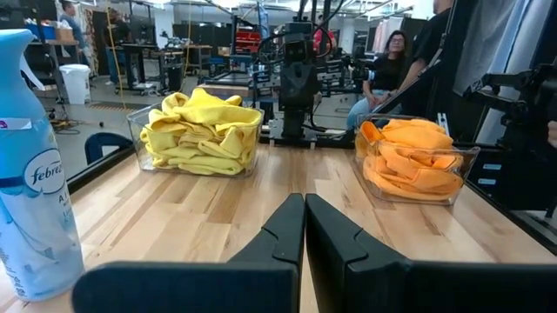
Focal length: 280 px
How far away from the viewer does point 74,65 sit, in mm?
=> Depth: 4104 mm.
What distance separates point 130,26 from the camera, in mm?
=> The camera is 4153 mm from point 130,26.
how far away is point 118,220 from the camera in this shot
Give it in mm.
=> Point 118,220 sits about 401 mm away.
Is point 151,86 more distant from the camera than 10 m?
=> No
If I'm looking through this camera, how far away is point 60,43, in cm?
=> The camera is 375.4 cm from point 60,43.
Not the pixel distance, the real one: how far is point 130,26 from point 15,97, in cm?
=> Around 482.0 cm.
